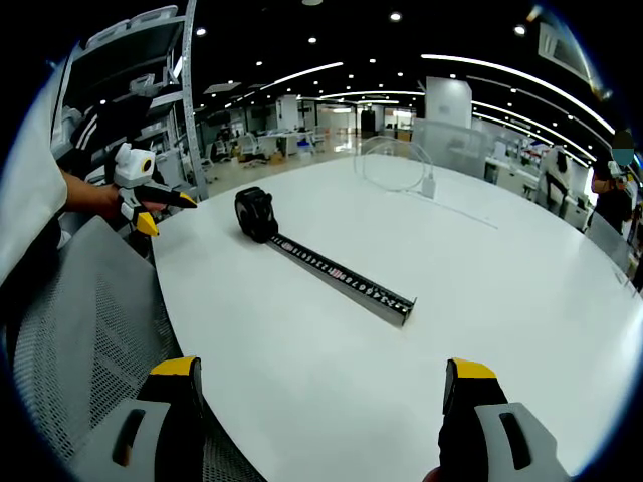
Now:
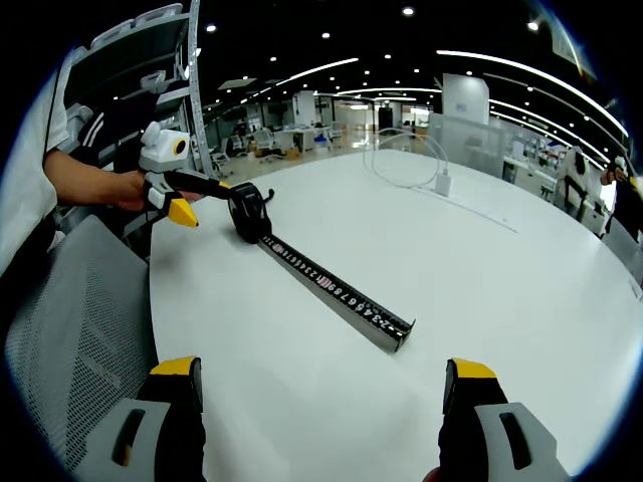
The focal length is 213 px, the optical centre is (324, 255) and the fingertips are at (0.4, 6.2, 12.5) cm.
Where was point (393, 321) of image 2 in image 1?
[398, 300]
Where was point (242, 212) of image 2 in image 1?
[252, 214]
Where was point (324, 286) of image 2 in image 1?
[335, 277]
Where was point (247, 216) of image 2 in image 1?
[257, 218]
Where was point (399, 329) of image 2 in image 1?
[404, 306]
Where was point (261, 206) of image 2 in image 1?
[269, 208]
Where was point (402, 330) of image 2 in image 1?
[406, 307]
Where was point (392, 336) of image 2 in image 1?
[398, 312]
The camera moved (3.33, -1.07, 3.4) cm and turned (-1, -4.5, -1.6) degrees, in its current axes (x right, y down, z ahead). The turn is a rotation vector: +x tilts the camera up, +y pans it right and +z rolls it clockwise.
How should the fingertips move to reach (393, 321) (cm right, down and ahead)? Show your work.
In image 1: (398, 300)
Lens distortion: small
Corrected for the turn = (398, 300) rotated by (1, 4.5, 1.6) degrees = (416, 300)
Parallax in x = 416 − 393 = 23 px
Pixels from centre = 416 − 324 = 92 px
Depth = (focal length × move right − pixels from centre × move ahead) / parallax = (213 × 3.33 − 92 × 3.4) / 23 = (709.29 − 312.8) / 23 = 396.49 / 23 = 17.2 cm
Right of the camera ≈ 6.0 cm
Down from the camera ≈ 5.7 cm
Offset = (right, down, depth) − fingertips = (6.0, 5.7, 17.2) − (0.4, 6.2, 12.5) = (5.6, -0.5, 4.7) cm
Would closing now pinch that exact spot? no
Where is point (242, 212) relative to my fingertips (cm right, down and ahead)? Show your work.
In image 1: (252, 214)
Lens distortion: small
Corrected for the turn = (252, 214) rotated by (1, 4.5, 1.6) degrees = (271, 209)
Parallax in x = 271 − 242 = 29 px
Pixels from centre = 271 − 324 = -53 px
Depth = (focal length × move right − pixels from centre × move ahead) / parallax = (213 × 3.33 − (-53) × 3.4) / 29 = (709.29 − (-180.2)) / 29 = 889.49 / 29 = 30.7 cm
Right of the camera ≈ -12.7 cm
Down from the camera ≈ -6.6 cm
Offset = (right, down, depth) − fingertips = (-12.7, -6.6, 30.7) − (0.4, 6.2, 12.5) = (-13.1, -12.8, 18.2) cm
Would closing now pinch that exact spot? no
